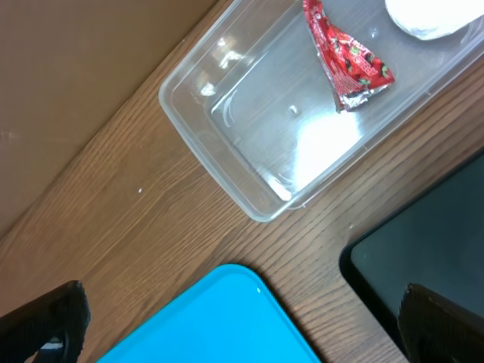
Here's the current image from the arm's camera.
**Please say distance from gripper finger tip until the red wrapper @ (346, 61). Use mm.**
340 mm

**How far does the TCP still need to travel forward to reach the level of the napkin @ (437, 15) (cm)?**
29 cm

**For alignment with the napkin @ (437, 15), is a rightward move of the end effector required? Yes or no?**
Yes

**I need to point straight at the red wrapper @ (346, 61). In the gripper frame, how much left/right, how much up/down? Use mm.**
115 mm to the right; 41 mm up

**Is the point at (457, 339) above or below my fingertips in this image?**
Below

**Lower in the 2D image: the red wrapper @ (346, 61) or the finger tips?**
The finger tips

